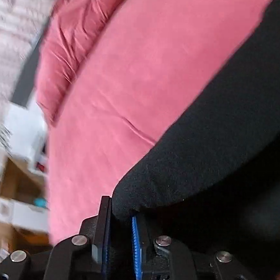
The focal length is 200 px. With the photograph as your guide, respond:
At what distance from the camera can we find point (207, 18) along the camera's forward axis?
1.066 feet

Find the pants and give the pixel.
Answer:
(265,117)

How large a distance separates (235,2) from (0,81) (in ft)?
6.670

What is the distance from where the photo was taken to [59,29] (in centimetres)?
107.1

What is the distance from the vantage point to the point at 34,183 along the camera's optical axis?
2190mm

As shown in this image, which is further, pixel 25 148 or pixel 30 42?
pixel 25 148

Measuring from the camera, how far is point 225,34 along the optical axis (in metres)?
0.277

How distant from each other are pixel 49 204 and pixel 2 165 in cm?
170.8

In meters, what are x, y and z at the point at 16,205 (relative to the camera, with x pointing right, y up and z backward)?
(-1.134, -0.607, -1.501)

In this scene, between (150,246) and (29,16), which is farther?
(29,16)

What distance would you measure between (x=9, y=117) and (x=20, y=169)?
703 mm

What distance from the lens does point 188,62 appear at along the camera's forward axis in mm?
333

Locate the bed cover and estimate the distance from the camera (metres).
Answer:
(153,53), 0.446 metres

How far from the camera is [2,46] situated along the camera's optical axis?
1403 mm

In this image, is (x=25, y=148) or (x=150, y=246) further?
(x=25, y=148)

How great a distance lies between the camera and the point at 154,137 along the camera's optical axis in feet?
1.114

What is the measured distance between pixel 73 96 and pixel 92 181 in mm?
663

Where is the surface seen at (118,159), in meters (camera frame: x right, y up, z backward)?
(-0.044, -0.040, -0.410)

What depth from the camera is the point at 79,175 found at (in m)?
0.551
